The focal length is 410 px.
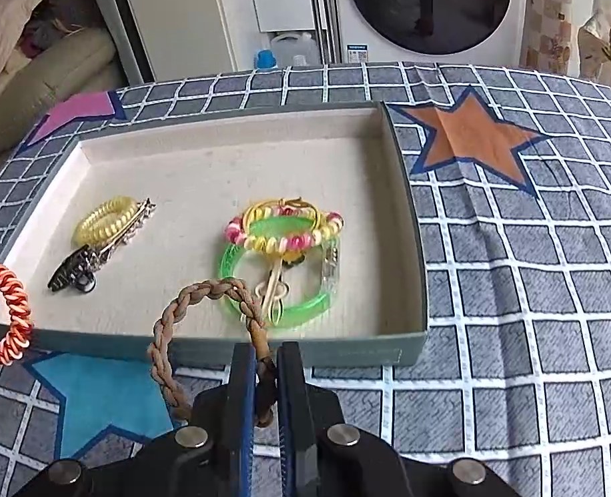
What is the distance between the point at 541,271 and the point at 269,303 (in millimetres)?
178

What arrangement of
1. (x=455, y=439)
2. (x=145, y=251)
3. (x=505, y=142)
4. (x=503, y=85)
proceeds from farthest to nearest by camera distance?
(x=503, y=85)
(x=505, y=142)
(x=145, y=251)
(x=455, y=439)

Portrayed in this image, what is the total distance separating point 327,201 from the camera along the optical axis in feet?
0.97

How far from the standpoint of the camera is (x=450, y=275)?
0.806ft

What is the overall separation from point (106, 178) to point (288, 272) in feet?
0.70

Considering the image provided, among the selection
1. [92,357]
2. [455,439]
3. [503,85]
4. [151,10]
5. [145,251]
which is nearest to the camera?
[455,439]

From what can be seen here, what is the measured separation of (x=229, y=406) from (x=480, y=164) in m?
0.30

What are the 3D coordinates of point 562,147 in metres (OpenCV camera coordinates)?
(0.241, -0.092, 0.319)

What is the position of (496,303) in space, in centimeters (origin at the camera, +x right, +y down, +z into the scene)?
(11.6, 3.3, 22.8)

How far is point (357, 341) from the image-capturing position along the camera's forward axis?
187 millimetres

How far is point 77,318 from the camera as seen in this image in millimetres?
246

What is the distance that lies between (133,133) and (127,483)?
0.34m

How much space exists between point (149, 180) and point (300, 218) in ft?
0.51

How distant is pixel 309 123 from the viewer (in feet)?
1.10

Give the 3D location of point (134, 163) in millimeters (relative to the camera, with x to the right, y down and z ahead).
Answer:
(-159, -81, 357)

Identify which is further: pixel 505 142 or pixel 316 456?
pixel 505 142

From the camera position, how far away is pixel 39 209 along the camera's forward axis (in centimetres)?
29.3

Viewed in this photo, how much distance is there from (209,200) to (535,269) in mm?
240

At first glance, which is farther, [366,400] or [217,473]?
[366,400]

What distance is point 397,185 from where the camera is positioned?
0.894 feet

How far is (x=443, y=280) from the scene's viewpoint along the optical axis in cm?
24.4

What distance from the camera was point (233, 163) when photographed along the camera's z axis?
33.5cm

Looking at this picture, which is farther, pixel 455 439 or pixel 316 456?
pixel 455 439
